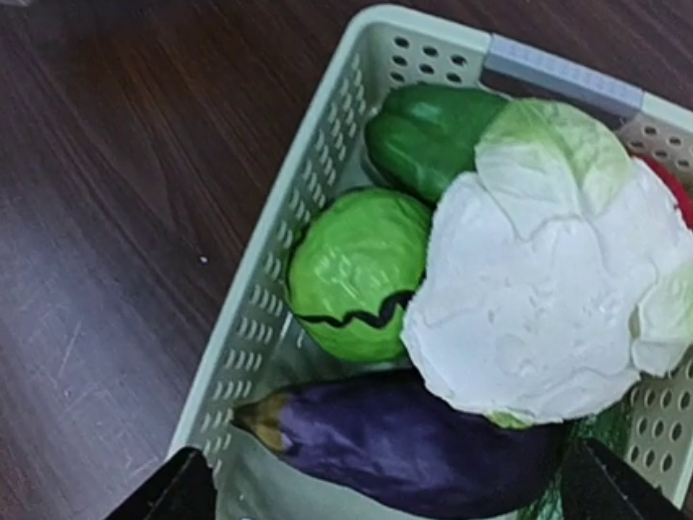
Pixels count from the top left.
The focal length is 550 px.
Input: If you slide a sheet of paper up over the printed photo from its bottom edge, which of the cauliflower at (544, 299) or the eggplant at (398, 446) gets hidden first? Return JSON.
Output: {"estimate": "the eggplant"}
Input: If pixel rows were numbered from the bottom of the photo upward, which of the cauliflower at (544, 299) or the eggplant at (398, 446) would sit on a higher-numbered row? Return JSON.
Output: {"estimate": "the cauliflower"}
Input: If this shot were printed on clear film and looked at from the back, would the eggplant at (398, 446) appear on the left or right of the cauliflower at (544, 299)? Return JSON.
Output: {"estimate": "right"}
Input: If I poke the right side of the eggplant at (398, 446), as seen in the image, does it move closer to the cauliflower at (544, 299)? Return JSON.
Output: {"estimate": "no"}
